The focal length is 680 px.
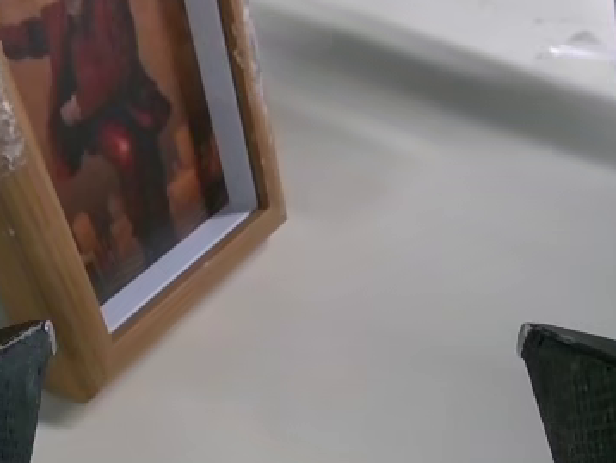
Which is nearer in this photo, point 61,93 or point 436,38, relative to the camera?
point 61,93

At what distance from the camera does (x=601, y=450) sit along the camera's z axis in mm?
84

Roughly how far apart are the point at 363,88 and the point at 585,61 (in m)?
0.19

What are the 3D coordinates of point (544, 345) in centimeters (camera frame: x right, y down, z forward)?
(3.3, 1.6, 9.9)

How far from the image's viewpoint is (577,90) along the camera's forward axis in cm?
45.4

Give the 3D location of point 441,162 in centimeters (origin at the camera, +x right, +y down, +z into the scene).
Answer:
(6.5, -3.3, 35.3)

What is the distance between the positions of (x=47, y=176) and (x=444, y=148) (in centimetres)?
23.2

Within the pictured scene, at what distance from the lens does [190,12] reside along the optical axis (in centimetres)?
23.8

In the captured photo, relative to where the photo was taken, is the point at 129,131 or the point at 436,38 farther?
the point at 436,38

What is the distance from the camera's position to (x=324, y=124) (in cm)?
35.2

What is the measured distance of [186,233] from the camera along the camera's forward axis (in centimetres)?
25.3

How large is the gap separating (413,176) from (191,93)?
133mm

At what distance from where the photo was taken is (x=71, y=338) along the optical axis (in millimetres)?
192

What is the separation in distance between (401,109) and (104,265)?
21.5 cm

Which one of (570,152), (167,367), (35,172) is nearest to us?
(35,172)

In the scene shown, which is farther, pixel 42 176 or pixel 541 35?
pixel 541 35

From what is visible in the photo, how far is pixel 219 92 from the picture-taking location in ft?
0.83

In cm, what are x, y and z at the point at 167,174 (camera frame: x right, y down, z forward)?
(-5.0, -2.0, 24.0)

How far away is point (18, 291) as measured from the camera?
0.607 ft

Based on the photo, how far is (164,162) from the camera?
238 mm

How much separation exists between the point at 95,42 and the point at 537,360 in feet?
0.54

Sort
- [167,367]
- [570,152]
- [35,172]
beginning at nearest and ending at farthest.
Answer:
[35,172]
[167,367]
[570,152]
